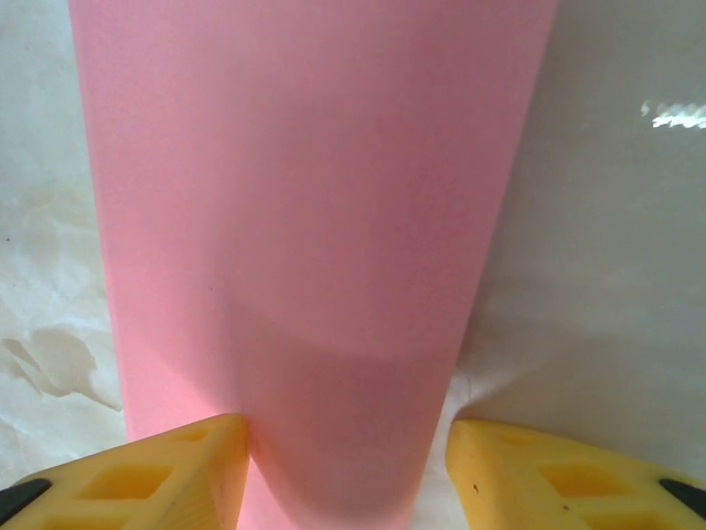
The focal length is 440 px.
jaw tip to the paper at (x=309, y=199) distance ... 2.0 in.
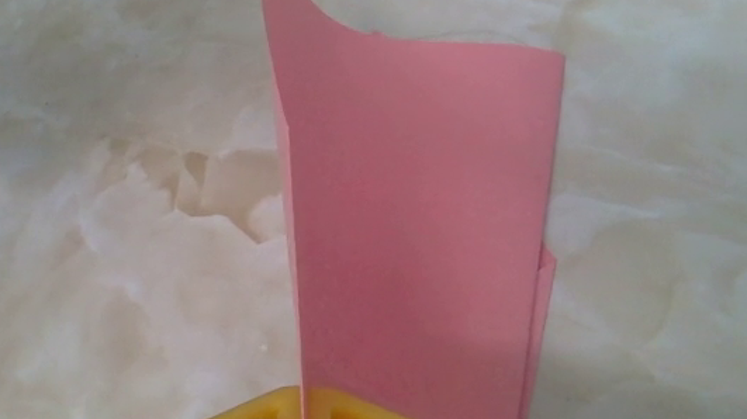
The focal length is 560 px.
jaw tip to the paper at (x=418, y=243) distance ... 2.2 in.
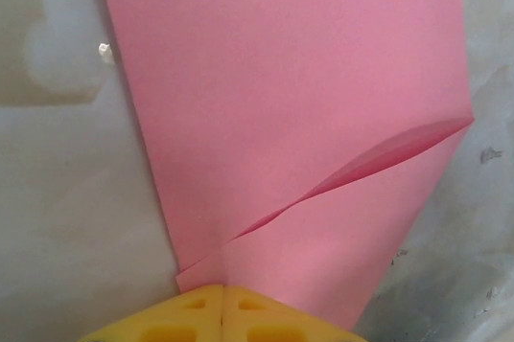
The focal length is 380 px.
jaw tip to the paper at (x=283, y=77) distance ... 2.2 in.
